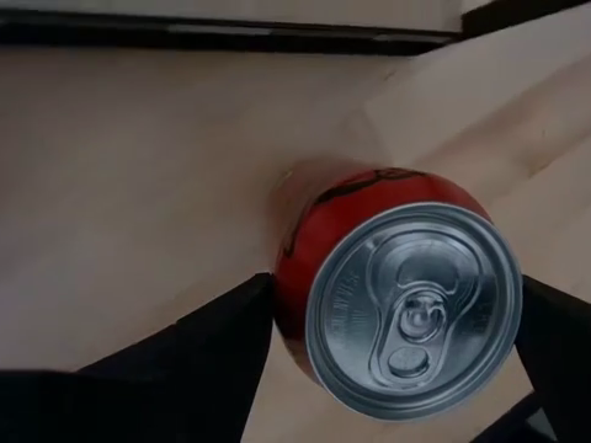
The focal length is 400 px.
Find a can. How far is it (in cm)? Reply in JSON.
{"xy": [398, 271], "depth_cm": 9.3}
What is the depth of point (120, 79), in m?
0.168
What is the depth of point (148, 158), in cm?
17.7
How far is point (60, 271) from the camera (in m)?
0.174
